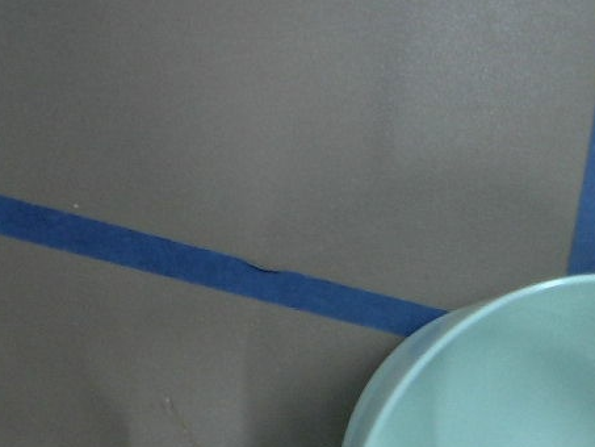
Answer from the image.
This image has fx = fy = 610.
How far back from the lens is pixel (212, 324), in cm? About 16.2 centimeters
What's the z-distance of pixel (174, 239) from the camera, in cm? About 16.1 centimeters
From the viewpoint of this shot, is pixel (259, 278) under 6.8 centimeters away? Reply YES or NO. NO
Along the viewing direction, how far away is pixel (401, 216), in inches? About 6.8 inches
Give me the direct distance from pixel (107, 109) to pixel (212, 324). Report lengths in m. About 0.063 meters
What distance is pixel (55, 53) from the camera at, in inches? About 6.2 inches
